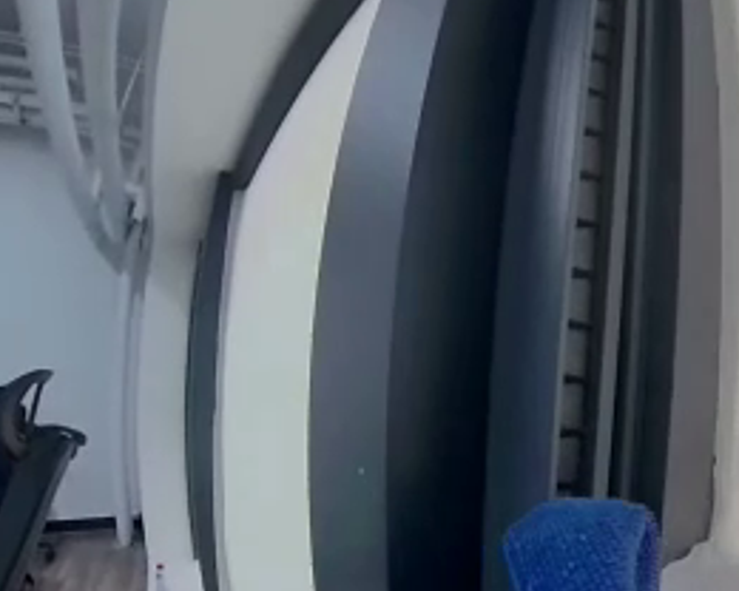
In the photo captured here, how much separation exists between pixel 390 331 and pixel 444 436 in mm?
32

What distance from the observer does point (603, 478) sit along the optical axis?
0.306 ft

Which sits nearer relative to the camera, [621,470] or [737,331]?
[621,470]

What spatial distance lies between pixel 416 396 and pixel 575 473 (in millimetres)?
48

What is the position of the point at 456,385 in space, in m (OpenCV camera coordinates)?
(0.023, 0.024, 0.119)

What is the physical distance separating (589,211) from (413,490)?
0.092 meters

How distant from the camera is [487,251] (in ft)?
0.419

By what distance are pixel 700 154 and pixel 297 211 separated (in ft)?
2.767

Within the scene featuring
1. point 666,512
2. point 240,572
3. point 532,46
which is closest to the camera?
point 666,512

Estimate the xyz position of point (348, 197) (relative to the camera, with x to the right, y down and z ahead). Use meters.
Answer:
(-0.009, -0.036, 0.174)

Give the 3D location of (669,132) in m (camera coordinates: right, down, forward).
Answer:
(0.086, -0.059, 0.116)

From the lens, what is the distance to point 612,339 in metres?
0.102

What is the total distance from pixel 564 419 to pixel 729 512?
8.1 centimetres

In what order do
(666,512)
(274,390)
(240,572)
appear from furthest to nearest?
(240,572), (274,390), (666,512)

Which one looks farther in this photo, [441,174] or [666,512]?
[441,174]

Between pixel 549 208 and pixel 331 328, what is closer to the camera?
pixel 549 208

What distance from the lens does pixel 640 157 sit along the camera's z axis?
0.378ft

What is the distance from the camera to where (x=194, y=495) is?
5.534 ft

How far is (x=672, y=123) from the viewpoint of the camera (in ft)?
0.381

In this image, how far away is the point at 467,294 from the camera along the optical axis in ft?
0.408

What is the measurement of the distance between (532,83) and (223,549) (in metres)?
1.919

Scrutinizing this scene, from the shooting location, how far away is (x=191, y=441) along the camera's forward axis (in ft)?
5.679

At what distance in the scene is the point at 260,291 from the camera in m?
1.130
